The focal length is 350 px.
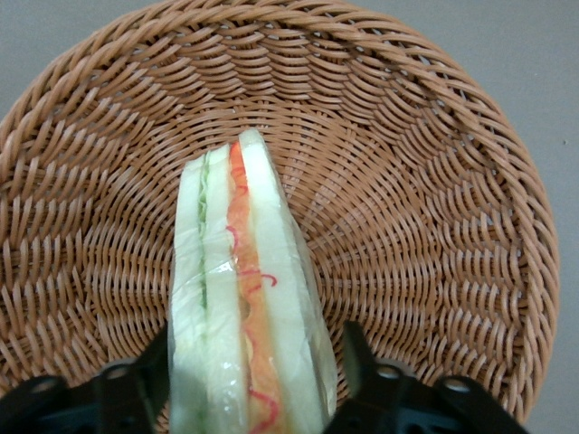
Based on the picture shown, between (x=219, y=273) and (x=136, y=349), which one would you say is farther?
(x=136, y=349)

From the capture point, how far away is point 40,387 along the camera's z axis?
102mm

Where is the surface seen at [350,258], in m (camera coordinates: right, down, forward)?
(0.035, 0.022, 0.208)

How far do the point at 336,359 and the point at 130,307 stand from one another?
0.13 meters

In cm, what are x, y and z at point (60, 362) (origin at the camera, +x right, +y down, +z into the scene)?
(-13.4, 8.1, 20.2)

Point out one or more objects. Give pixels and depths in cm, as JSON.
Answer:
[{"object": "basket", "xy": [425, 181], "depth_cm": 19.7}]

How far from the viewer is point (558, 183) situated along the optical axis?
0.22 metres

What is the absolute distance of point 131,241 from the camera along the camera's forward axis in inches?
8.25

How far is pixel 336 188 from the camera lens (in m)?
0.20

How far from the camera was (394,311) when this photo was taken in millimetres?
210

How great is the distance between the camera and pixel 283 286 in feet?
0.42

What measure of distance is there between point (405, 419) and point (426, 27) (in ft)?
0.69

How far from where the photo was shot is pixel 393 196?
203 mm

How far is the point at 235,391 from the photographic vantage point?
10.6cm

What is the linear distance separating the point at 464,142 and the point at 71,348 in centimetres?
24.6

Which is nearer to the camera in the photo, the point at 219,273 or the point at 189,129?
the point at 219,273

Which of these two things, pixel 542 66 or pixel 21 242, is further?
pixel 542 66

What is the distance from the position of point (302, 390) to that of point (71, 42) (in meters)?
0.23
